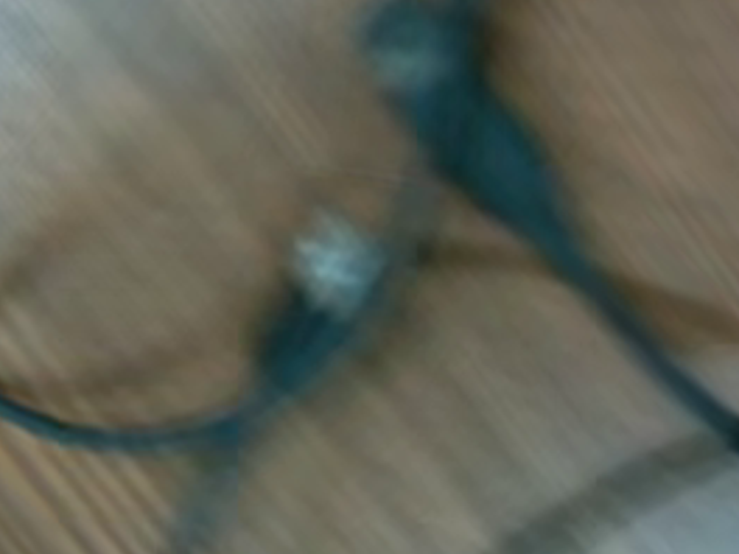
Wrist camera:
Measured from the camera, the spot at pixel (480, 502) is 16.2 cm away.
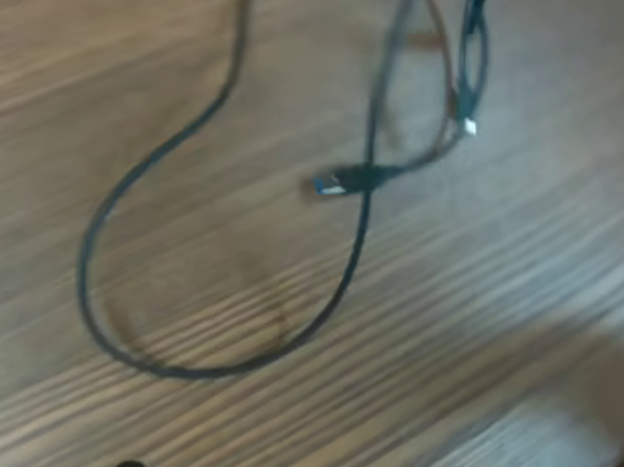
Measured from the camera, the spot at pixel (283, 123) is 34.1 cm away.
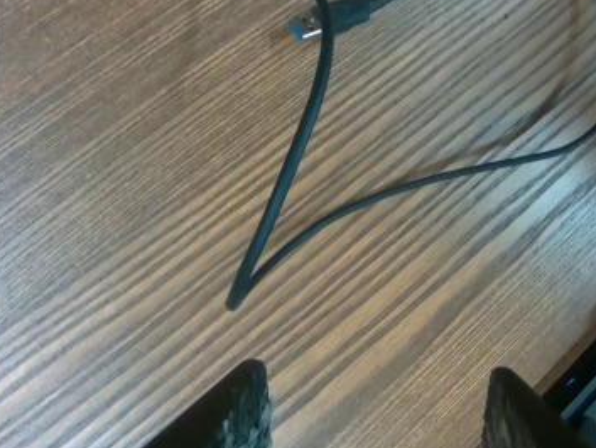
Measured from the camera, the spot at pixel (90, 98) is 24.1 cm away.
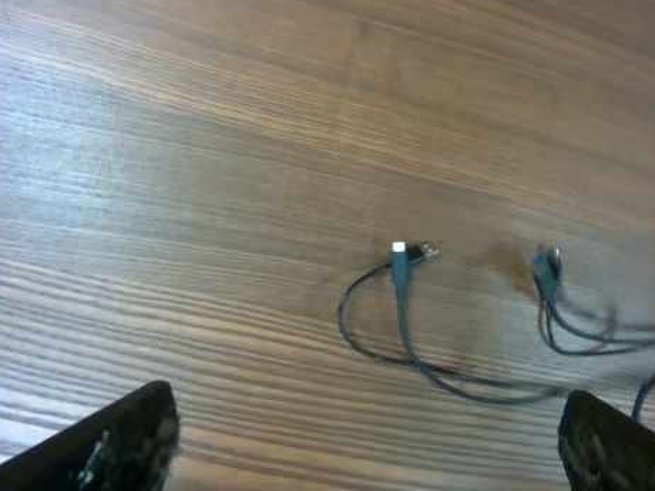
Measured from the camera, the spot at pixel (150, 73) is 32.3 cm away.
